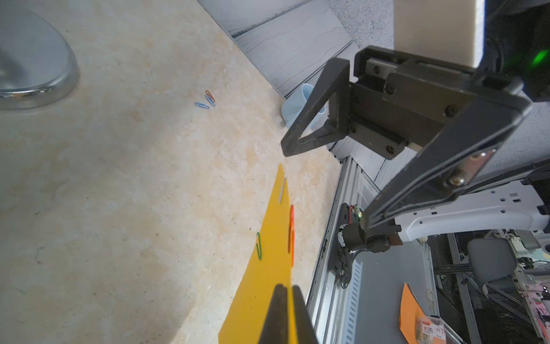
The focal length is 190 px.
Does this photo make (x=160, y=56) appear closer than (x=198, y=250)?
No

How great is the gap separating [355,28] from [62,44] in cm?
55.5

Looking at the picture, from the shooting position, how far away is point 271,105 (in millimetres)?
525

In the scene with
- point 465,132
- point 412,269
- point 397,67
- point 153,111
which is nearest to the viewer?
point 465,132

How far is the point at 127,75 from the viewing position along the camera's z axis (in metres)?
0.315

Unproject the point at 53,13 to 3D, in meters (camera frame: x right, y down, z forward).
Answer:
(-0.334, -0.232, 0.283)

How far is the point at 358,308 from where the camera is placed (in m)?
0.453

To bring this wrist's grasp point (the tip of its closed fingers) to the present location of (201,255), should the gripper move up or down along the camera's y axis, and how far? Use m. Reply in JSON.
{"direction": "down", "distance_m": 0.052}

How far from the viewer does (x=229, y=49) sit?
0.502 m

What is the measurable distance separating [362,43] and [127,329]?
672mm

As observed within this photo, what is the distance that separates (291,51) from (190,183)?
452 mm

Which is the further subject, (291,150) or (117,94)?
(117,94)

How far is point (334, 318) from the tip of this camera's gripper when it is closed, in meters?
0.389

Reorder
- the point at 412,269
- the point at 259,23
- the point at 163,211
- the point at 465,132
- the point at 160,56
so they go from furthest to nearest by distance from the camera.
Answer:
the point at 412,269 → the point at 259,23 → the point at 160,56 → the point at 163,211 → the point at 465,132

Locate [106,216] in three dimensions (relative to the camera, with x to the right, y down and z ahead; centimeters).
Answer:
(-21.8, 3.9, 23.8)

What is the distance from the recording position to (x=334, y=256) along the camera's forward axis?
0.453 m

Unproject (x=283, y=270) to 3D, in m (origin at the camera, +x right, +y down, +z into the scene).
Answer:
(0.001, 0.040, 0.093)

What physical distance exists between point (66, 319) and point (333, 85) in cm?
32.5

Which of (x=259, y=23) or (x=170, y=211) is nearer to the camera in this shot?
(x=170, y=211)

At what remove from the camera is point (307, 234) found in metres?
0.440

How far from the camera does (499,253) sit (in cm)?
135.1

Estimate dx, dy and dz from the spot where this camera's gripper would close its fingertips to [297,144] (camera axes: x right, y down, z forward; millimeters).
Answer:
(12, -78, 55)

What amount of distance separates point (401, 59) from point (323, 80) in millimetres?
53

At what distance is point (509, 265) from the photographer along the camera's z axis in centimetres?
129.4

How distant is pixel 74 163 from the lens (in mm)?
237

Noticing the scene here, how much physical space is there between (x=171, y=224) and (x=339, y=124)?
0.259m

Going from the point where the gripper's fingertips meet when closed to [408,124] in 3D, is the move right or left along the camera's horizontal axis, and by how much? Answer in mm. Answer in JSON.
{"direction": "right", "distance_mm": 94}
